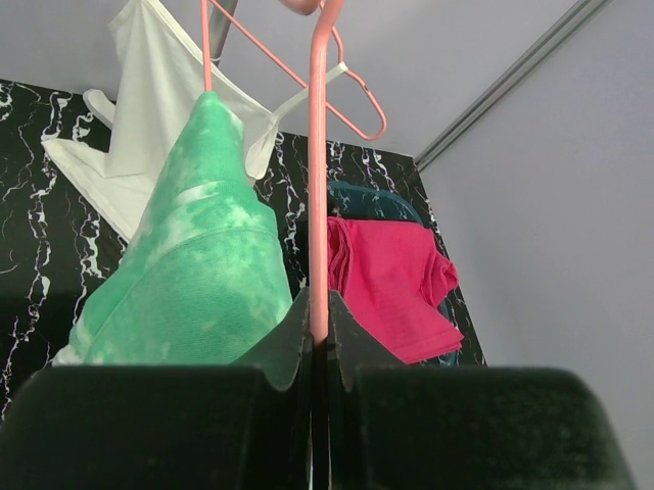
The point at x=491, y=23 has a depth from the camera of 27.4 in.
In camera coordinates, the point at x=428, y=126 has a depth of 36.5 in.
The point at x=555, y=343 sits 28.5 in from the camera.
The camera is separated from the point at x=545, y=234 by 29.5 in.
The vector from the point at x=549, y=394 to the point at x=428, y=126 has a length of 38.1 in.
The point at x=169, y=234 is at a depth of 6.8 in.
